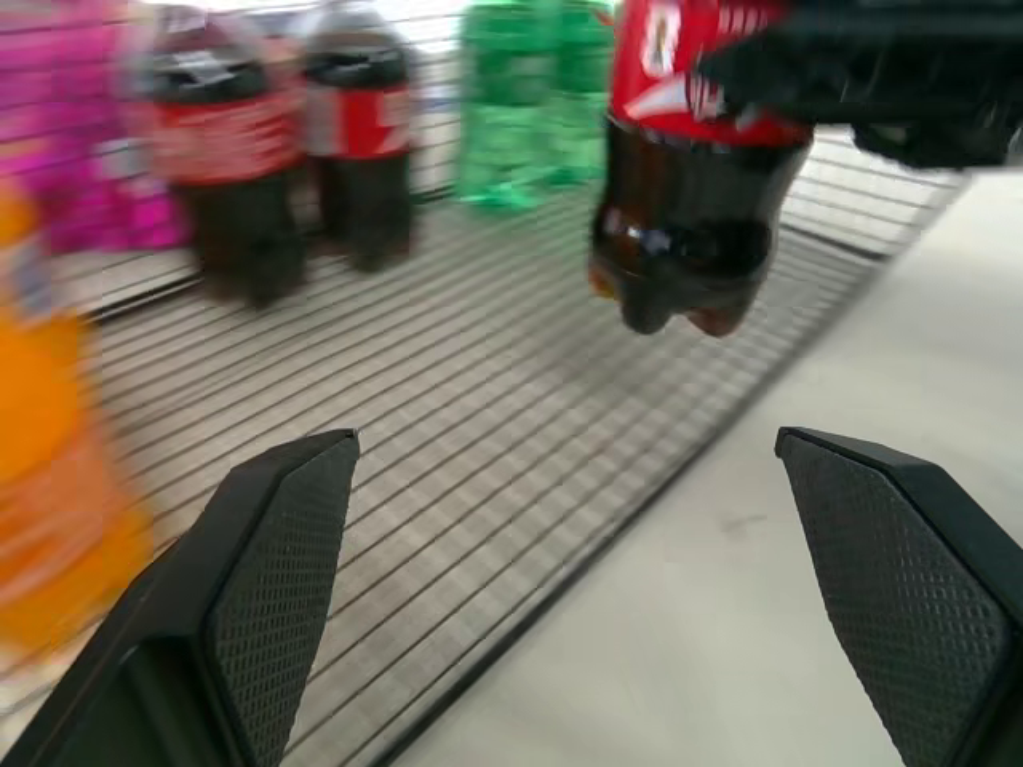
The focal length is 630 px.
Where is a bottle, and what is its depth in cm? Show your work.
Location: (697, 182)
Edges: (607, 153), (793, 177)
Size in pixels = √((793 - 607)² + (177 - 153)²) = 188 px
Actual size ≈ 5.4 cm
Depth = focal length · actual size / size in pixels = 630 · 5.4 / 188 = 18.1 cm
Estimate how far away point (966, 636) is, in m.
0.063
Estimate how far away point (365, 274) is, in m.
0.349
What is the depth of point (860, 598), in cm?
8.1
